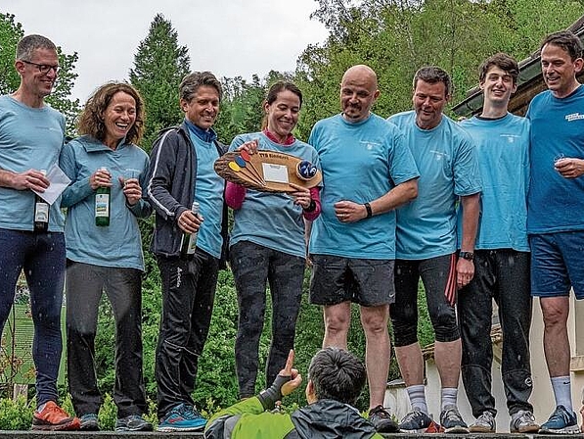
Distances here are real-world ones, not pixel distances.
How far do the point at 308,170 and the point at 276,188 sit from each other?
25 centimetres

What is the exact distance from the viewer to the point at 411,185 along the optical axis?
22.0 feet

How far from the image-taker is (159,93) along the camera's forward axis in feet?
109

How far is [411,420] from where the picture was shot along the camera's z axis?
669 cm

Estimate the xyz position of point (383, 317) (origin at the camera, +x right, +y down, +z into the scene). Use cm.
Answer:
(62, 66, 669)

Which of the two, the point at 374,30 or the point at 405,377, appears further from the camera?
the point at 374,30

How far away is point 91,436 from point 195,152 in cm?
202

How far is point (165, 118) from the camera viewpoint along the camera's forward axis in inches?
1311

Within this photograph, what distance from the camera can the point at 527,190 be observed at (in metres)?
6.87

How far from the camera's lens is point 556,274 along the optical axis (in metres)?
6.64

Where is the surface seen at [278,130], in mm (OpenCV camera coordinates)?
(-95, -612, 6874)

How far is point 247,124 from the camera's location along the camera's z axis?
1471 inches

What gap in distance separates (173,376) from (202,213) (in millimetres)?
1098

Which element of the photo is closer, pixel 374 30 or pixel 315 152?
pixel 315 152

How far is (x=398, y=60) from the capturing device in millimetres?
35971

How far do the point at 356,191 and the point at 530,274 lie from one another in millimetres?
1305

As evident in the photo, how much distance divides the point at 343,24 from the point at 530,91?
1194 inches

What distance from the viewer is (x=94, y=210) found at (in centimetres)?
648

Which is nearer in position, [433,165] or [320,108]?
[433,165]

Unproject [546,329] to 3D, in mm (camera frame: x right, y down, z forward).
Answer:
(1723, 746, 6757)

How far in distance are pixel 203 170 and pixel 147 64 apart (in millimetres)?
32562
